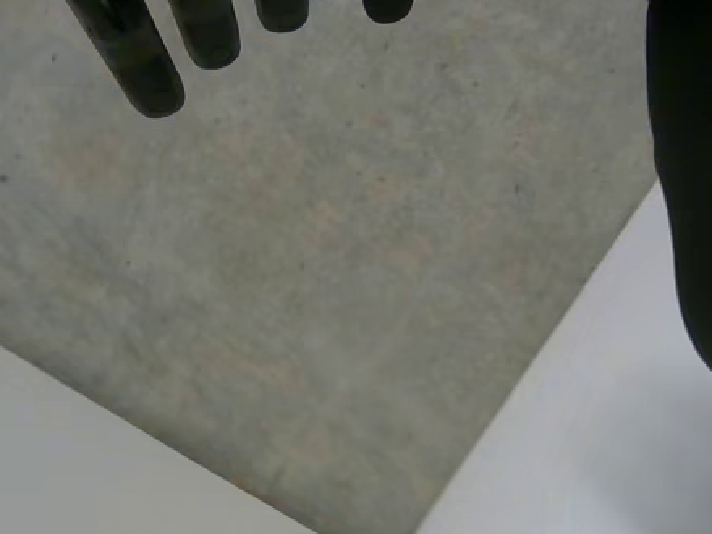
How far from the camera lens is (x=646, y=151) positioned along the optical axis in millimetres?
538

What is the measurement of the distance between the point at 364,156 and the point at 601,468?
0.311m

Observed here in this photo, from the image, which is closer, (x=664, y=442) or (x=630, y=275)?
(x=664, y=442)

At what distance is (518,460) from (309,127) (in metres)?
0.320

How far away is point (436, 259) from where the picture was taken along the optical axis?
555mm

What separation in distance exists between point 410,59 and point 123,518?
417 mm

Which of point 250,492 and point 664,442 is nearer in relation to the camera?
point 664,442

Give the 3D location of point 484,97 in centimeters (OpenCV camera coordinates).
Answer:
(11.1, -14.5, 53.7)

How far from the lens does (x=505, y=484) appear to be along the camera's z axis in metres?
0.473

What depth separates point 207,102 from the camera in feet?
1.784

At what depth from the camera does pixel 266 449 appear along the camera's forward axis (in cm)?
58.2

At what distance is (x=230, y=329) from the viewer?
56.9 cm

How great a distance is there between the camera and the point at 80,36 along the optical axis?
540 mm

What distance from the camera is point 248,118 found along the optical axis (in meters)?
0.545

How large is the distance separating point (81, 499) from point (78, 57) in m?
0.348

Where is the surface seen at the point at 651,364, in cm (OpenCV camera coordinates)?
(19.0, 6.3, 39.3)

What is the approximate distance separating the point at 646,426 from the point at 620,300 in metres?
0.140

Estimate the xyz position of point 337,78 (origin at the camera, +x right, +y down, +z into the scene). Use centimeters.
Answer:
(-1.5, -15.9, 53.8)

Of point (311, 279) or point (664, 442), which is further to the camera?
point (311, 279)

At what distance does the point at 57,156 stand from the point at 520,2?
1.348 feet

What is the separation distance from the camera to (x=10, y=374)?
1.772 feet
